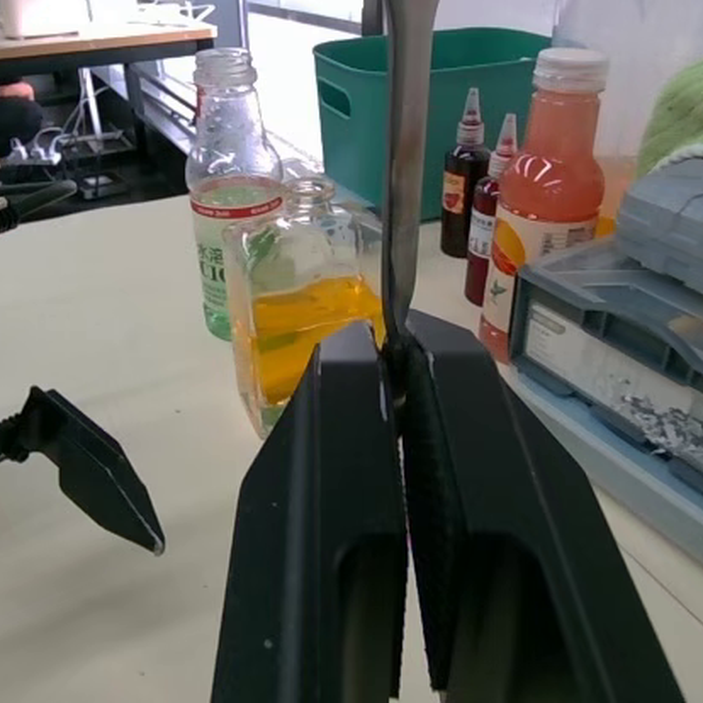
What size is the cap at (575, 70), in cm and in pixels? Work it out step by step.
Actual size: about 3.7 cm
Endpoints: (538, 67), (607, 73)
Apparent size = sqrt((607 - 538)^2 + (73 - 67)^2) = 69 px
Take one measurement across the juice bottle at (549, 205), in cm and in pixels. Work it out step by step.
Actual size: about 6.0 cm
Endpoints: (497, 198), (598, 212)
Apparent size = sqrt((598 - 497)^2 + (212 - 198)^2) = 102 px
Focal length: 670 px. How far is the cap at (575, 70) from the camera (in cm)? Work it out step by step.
Distance = focal length * actual size / apparent size = 670 * 3.7 / 69 = 35.9 cm
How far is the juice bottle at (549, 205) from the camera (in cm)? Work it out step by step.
Distance = focal length * actual size / apparent size = 670 * 6.0 / 102 = 39.4 cm
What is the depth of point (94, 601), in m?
0.291
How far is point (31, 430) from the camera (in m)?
0.225
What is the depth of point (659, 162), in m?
0.401
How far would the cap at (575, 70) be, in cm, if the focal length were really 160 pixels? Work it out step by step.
Distance = focal length * actual size / apparent size = 160 * 3.7 / 69 = 8.6 cm
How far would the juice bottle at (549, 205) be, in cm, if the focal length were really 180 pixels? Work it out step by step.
Distance = focal length * actual size / apparent size = 180 * 6.0 / 102 = 10.6 cm
